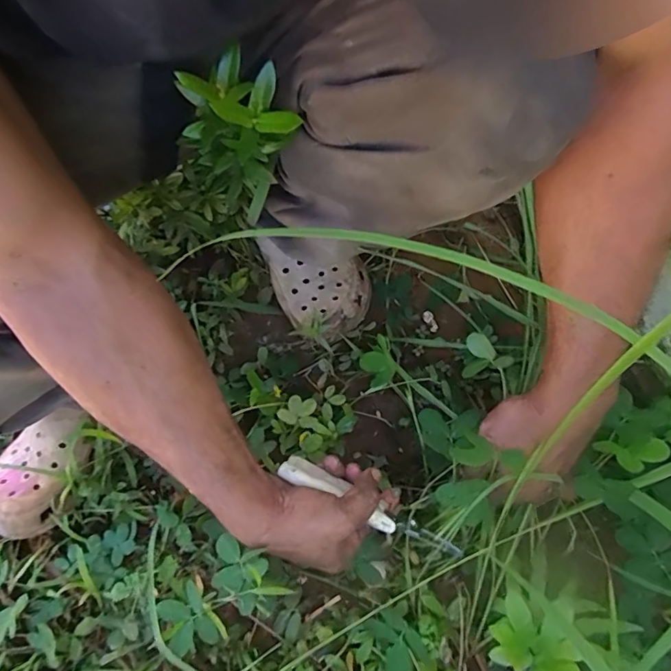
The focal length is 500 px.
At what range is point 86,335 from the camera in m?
0.306

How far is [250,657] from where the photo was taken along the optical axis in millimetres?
421

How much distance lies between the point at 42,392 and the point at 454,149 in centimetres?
41.7

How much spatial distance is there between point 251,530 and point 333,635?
5.03 inches

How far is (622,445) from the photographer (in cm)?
41.7

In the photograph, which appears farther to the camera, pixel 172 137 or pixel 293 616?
pixel 293 616

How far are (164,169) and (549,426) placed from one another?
35.8cm

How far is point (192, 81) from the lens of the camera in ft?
0.939

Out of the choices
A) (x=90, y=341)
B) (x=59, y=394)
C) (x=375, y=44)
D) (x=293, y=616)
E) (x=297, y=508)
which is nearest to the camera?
(x=375, y=44)

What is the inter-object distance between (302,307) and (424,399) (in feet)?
0.540

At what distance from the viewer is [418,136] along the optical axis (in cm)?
24.2

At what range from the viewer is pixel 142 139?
0.370 metres

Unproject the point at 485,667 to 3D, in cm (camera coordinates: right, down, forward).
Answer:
(12.1, 26.8, 40.5)

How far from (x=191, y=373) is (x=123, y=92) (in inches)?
7.35

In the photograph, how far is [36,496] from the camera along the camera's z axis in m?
0.490

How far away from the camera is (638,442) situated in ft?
1.352

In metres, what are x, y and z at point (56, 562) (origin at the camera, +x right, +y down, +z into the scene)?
(-0.273, 0.222, 0.491)

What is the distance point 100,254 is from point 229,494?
0.183 meters

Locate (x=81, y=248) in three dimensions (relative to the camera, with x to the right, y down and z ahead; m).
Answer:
(-0.151, -0.052, 0.298)

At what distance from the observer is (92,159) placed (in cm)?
36.7

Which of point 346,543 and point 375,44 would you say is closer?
point 375,44

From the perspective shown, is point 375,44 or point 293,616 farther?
point 293,616

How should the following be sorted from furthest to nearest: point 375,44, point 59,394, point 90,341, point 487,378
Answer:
point 487,378, point 59,394, point 90,341, point 375,44
